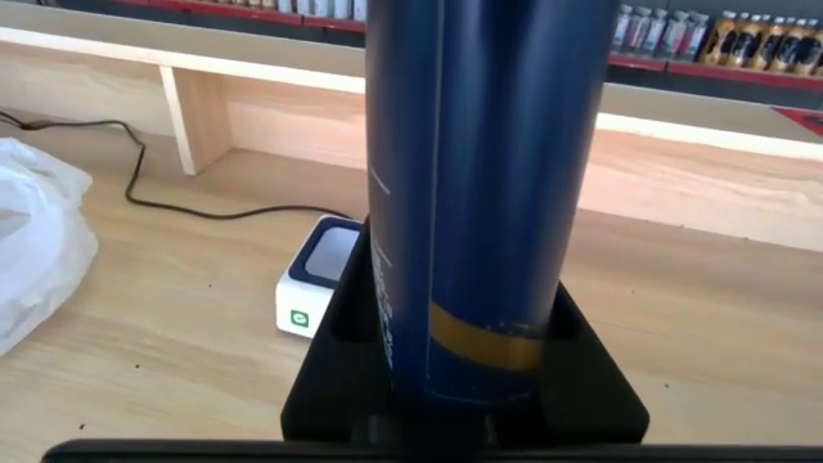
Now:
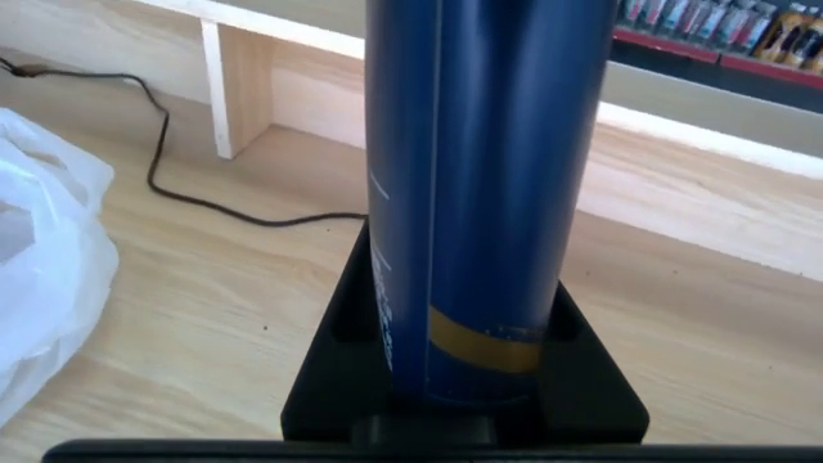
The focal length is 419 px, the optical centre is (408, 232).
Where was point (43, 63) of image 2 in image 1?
[46, 119]
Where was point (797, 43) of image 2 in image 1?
[735, 45]
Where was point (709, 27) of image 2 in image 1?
[652, 40]
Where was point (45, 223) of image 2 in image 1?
[39, 211]
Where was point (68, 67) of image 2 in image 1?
[68, 120]
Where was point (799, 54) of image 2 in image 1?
[738, 55]
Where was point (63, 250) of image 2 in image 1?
[51, 228]
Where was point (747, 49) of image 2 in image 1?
[691, 55]
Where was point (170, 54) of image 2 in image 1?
[146, 100]
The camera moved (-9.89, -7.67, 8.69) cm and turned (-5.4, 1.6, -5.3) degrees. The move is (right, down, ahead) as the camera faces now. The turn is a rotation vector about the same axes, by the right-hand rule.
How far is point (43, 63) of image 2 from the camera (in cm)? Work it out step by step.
Same point in image 1: (46, 119)
Lens distortion: small
Without the rotation = (46, 119) rotated by (5.4, -1.6, 5.3) degrees = (26, 36)
Shift in y = 36 - 63 = -27 px
Pixels from centre = 36 - 232 = -196 px
Depth = (focal length * move down - pixels from centre * move ahead) / shift = (419 * (-7.67) - (-196) * 8.69) / (-27) = (-3213.73 - (-1703.24)) / (-27) = -1510.49 / (-27) = 55.9 cm
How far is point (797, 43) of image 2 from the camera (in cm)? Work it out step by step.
Same point in image 1: (735, 45)
Lens distortion: small
Without the rotation = (735, 45) rotated by (5.4, -1.6, 5.3) degrees = (748, 32)
Shift in x = 748 - 797 = -49 px
Pixels from centre = 748 - 408 = 340 px
Depth = (focal length * move right - pixels from centre * move ahead) / shift = (419 * (-9.89) - 340 * 8.69) / (-49) = (-4143.91 - 2954.6) / (-49) = -7098.51 / (-49) = 144.9 cm
